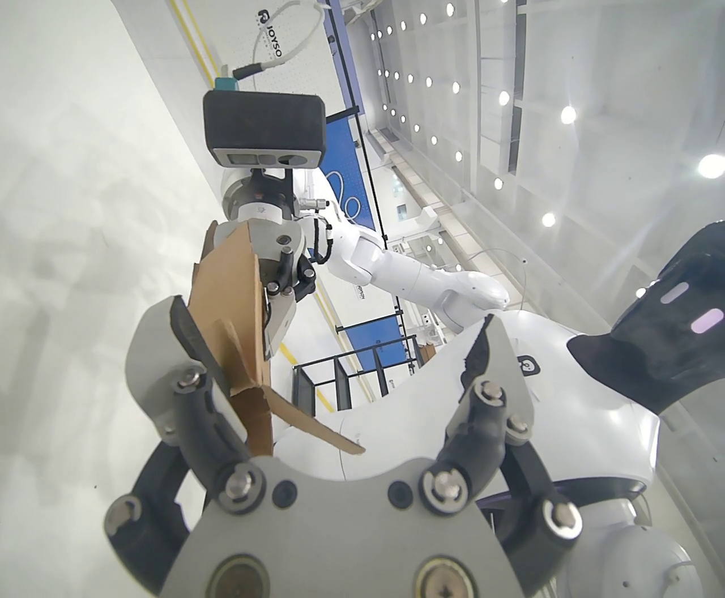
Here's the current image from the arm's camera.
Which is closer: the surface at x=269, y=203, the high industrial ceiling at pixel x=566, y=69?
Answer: surface at x=269, y=203
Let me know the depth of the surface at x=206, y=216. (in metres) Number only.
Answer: 0.560
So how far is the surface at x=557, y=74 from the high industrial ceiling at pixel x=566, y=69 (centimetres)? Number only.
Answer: 13.6
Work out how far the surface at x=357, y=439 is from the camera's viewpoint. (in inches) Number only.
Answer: 19.1
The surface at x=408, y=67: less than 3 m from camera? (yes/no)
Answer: no
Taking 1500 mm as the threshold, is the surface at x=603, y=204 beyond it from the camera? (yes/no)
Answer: yes
